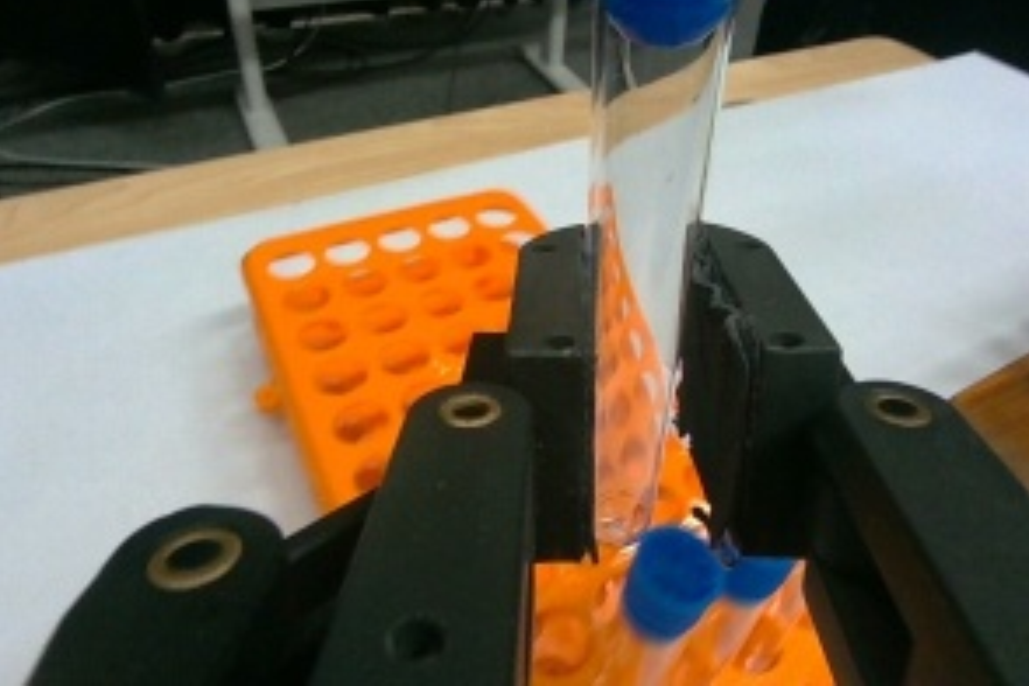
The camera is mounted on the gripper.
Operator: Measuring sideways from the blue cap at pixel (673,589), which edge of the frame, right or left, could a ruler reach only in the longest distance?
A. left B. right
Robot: A
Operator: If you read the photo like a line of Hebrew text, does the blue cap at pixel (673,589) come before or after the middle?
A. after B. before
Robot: B
